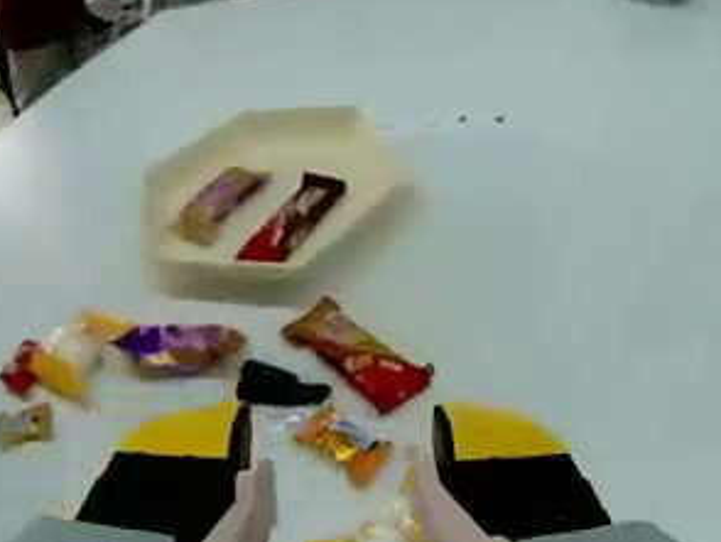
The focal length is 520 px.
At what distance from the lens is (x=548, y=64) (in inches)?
19.73

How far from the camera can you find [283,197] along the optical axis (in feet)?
1.293

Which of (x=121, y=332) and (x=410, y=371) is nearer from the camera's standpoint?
(x=410, y=371)

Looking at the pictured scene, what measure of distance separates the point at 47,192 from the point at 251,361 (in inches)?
13.87

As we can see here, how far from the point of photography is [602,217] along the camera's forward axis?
12.86 inches

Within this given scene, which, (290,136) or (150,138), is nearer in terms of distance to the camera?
(290,136)

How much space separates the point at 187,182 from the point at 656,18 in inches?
24.85

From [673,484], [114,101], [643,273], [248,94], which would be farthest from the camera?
[114,101]

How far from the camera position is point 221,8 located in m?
0.922

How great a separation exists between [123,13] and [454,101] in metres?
2.317

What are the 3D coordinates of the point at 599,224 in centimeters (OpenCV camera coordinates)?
(16.1, -2.6, 32.3)

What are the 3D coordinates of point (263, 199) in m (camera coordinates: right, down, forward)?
(-0.075, -0.054, 0.396)

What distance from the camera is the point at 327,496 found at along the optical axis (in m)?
0.227

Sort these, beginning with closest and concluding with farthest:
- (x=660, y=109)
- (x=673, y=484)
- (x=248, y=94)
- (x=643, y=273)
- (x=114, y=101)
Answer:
(x=673, y=484) → (x=643, y=273) → (x=660, y=109) → (x=248, y=94) → (x=114, y=101)

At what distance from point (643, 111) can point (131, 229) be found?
465 millimetres

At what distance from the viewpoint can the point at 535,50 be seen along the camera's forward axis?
53.3 centimetres

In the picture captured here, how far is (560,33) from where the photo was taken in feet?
1.848

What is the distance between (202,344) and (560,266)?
0.704 feet

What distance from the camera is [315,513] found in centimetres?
22.2

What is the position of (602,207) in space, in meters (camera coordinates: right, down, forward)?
(0.168, -0.038, 0.334)

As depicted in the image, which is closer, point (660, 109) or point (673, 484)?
point (673, 484)

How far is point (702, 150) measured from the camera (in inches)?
13.96

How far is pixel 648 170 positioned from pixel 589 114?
97 mm
